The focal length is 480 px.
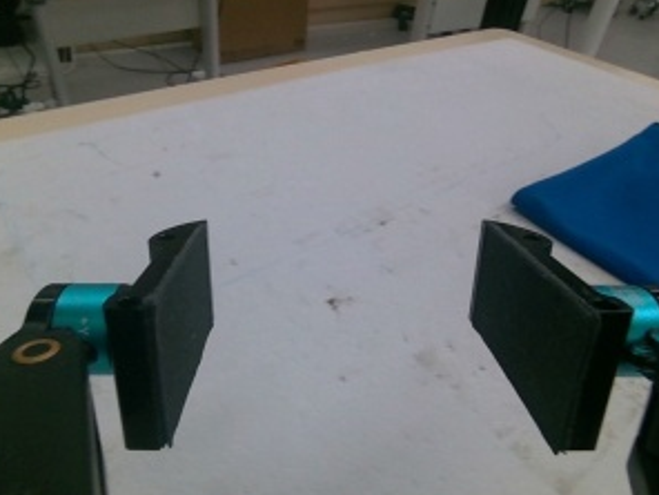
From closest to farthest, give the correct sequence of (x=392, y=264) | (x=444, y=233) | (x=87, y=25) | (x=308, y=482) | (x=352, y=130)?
(x=308, y=482) → (x=392, y=264) → (x=444, y=233) → (x=352, y=130) → (x=87, y=25)

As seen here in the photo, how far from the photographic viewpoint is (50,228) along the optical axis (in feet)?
0.85

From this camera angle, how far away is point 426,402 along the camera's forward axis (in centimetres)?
20.3

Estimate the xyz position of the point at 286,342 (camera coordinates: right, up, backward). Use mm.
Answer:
(-20, -43, -218)

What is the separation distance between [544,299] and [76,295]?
82mm

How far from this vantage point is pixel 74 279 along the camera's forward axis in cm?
23.3

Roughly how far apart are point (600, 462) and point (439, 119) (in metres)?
0.30

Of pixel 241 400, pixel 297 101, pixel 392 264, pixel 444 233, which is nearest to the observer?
pixel 241 400

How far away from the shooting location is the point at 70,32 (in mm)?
1505

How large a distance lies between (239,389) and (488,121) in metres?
0.34

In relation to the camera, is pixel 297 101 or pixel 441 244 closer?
pixel 441 244

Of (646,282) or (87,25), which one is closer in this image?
(646,282)

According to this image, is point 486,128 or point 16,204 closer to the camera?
point 16,204

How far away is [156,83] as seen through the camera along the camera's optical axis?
78.20 inches

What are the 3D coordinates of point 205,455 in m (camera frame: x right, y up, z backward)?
(-0.046, -0.077, -0.174)

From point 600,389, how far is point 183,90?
1.359 ft

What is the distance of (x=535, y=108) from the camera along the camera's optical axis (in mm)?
464

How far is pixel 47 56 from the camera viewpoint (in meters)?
1.50

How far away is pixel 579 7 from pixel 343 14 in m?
1.28

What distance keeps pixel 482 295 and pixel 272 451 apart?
0.349 ft

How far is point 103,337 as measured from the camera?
0.254ft

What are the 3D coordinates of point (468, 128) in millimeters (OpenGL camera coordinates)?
(116, 100, -415)

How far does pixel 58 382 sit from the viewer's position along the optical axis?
6.1 cm
